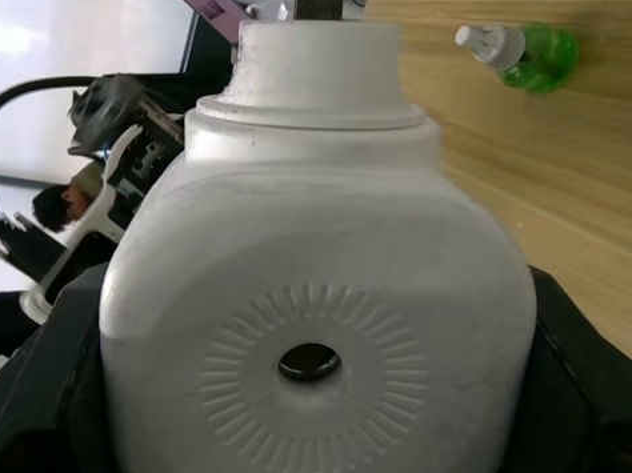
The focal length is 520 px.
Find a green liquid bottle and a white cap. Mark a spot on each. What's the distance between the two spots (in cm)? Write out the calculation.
Green liquid bottle: at (534, 57), depth ≈ 35.0 cm
White cap: at (498, 47), depth ≈ 34.3 cm
Offset across the image ≈ 2.9 cm
Depth offset = 35.0 − 34.3 = 0.7 cm
Straight-line distance = √(offset across the image² + depth offset²) = √(2.9² + 0.7²) = 3.0 cm
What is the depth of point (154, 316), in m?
0.063
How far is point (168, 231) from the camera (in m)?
0.062
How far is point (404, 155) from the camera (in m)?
0.065
